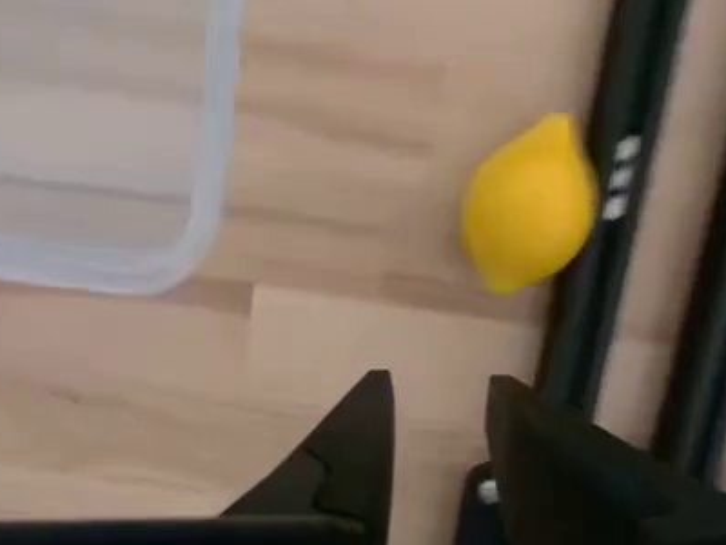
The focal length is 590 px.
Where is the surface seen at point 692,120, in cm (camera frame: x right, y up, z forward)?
(12.6, 5.8, 22.3)

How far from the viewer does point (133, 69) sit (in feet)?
0.727

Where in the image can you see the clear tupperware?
[15,131]

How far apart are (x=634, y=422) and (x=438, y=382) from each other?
84 mm

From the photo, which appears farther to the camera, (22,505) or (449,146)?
(22,505)

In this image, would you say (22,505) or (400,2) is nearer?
(400,2)

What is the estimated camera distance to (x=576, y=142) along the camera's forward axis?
21.0 cm

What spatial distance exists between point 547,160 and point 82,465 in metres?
0.220

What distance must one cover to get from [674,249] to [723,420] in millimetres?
70

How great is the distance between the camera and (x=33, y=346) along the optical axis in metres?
0.236

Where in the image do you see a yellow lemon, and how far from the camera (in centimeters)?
(529, 204), 19.8 centimeters

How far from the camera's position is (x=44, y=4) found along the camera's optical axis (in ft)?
0.718

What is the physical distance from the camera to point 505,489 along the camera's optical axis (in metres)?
0.094

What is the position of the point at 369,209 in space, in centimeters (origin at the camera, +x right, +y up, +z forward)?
(0.2, 2.4, 22.8)

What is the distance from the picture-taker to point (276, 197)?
22.8 cm

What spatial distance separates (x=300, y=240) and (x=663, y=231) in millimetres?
143

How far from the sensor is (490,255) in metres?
0.204

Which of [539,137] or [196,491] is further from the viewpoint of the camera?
[196,491]

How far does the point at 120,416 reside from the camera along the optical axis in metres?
0.240
